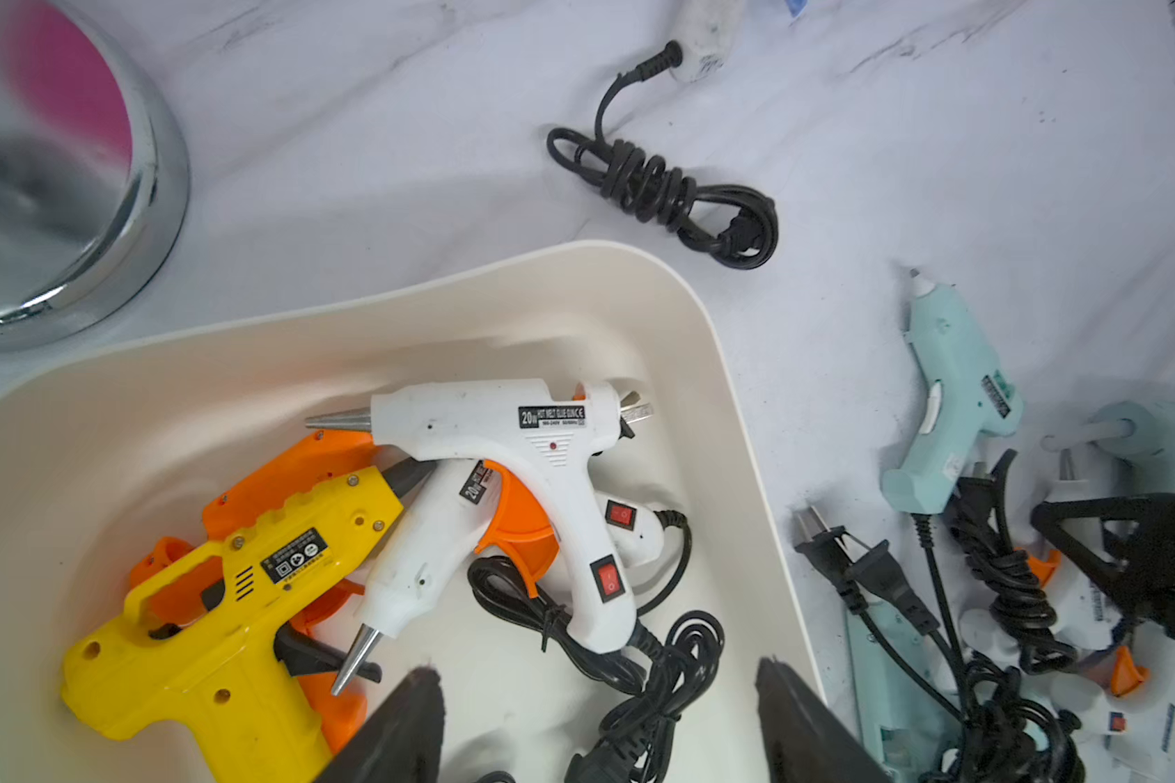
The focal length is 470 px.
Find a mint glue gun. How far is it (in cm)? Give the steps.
Pixel: (976, 404)
Edge pixels: (943, 508), (970, 314)
Size in the image = sqrt((970 - 943)^2 + (508 - 314)^2) = 196 px
True size ≈ 11.8 cm
Depth = focal length * true size / size in the image = 470 * 11.8 / 196 = 28.3 cm
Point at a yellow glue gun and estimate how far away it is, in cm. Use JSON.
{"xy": [205, 676], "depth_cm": 15.8}
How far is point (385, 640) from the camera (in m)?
0.22
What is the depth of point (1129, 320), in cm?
35.4
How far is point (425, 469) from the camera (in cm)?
19.5
